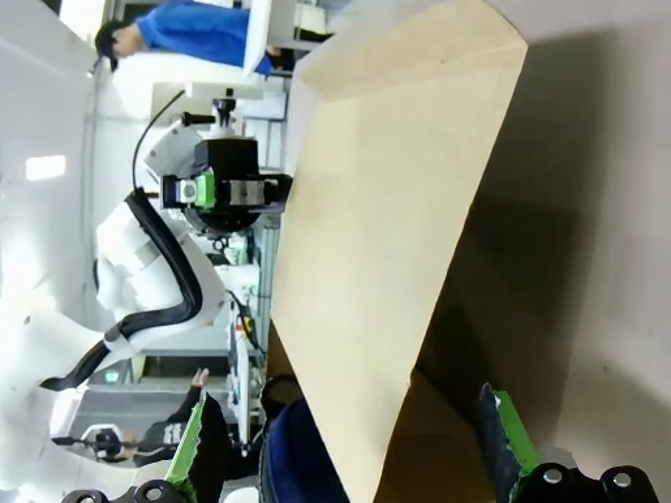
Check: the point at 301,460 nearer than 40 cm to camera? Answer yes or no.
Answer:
yes
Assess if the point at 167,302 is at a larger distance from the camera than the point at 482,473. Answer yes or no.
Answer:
yes
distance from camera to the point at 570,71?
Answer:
Close to 18.1 cm.
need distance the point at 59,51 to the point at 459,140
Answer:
About 477.4 cm.
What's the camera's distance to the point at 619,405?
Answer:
Depth: 15.0 cm.
